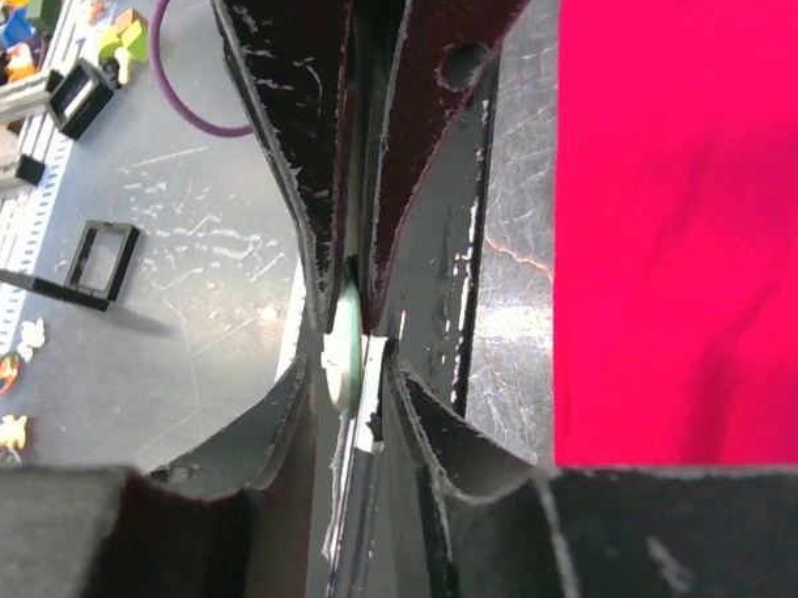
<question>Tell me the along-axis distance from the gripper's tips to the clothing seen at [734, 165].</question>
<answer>0.147 m</answer>
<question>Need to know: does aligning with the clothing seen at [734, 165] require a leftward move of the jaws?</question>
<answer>No</answer>
